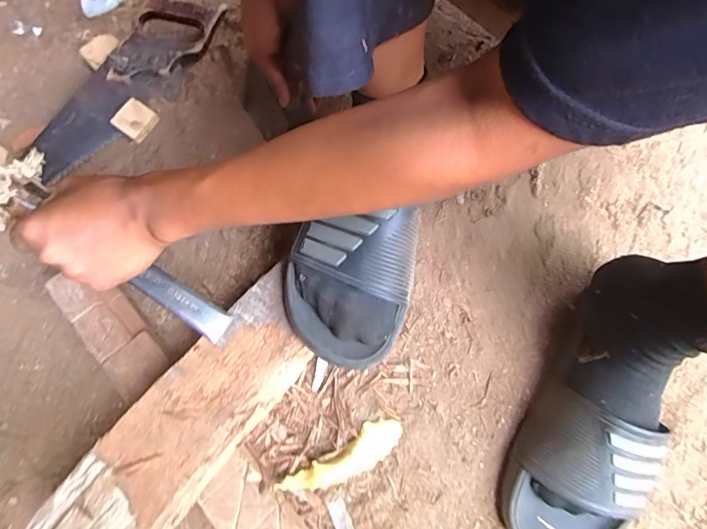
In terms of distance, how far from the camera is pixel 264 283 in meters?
0.392

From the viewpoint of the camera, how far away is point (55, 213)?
0.301 meters

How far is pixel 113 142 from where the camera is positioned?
548 mm

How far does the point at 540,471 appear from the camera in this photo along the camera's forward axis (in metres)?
0.384

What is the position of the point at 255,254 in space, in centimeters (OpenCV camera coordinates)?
(-10.8, -1.2, 48.4)

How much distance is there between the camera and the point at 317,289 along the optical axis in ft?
1.139

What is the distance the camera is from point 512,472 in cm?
40.6

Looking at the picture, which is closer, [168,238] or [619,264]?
[168,238]

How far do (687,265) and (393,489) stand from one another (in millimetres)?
311

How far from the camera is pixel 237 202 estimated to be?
0.923ft

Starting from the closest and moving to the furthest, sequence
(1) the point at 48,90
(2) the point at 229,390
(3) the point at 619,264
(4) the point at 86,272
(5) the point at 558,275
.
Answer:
(4) the point at 86,272, (2) the point at 229,390, (3) the point at 619,264, (5) the point at 558,275, (1) the point at 48,90

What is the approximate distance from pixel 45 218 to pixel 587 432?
437 mm

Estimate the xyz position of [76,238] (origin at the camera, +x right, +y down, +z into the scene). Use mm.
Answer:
(-194, -19, 307)

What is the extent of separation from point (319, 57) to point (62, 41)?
2.005ft

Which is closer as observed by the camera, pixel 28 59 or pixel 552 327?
pixel 552 327

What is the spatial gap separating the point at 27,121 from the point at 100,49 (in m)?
0.136

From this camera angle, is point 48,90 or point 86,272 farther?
point 48,90

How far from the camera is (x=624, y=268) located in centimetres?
41.0

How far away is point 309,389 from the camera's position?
0.434 metres

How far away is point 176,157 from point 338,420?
0.358m

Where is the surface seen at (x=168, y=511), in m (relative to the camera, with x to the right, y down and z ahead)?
(-0.133, 0.177, 0.320)

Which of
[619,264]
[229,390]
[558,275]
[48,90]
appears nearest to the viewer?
[229,390]

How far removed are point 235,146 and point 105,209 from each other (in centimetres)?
24.5
